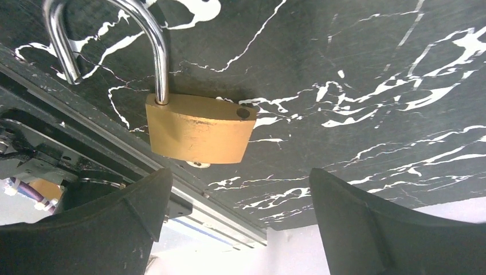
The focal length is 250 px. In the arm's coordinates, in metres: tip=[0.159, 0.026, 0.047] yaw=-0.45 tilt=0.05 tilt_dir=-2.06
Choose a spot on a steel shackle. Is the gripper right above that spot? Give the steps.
Steel shackle: at (56, 32)
Spot straight below the gripper: (231, 139)
Gap right in the image ≈ -0.081 m
Gap up in the image ≈ 0.066 m
Image right, in the arm's axes = (cos(yaw), sin(yaw)) = (cos(-0.45), sin(-0.45)) = (0.900, -0.435)
Image up, in the arm's axes = (-sin(yaw), cos(yaw)) = (0.435, 0.900)
Move = gap right × image right + gap up × image up = -0.081 × (0.900, -0.435) + 0.066 × (0.435, 0.900) = (-0.044, 0.095) m
New position = tip + move = (0.159, 0.026) + (-0.044, 0.095) = (0.115, 0.121) m
Distance to move = √((-0.044)² + 0.095²) = 0.105 m
Lined up (within 0.02 m)? 0.105 ≥ 0.02, so no
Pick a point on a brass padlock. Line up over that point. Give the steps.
Brass padlock: at (199, 126)
Spot straight below the gripper: (231, 139)
Gap right in the image ≈ -0.019 m
Gap up in the image ≈ 0.013 m
Image right, in the arm's axes = (cos(yaw), sin(yaw)) = (cos(-0.45), sin(-0.45)) = (0.900, -0.435)
Image up, in the arm's axes = (-sin(yaw), cos(yaw)) = (0.435, 0.900)
Move = gap right × image right + gap up × image up = -0.019 × (0.900, -0.435) + 0.013 × (0.435, 0.900) = (-0.011, 0.020) m
New position = tip + move = (0.159, 0.026) + (-0.011, 0.020) = (0.148, 0.046) m
Distance to move = √((-0.011)² + 0.020²) = 0.023 m
Already lined up (within 0.02 m)? 0.023 ≥ 0.02, so no
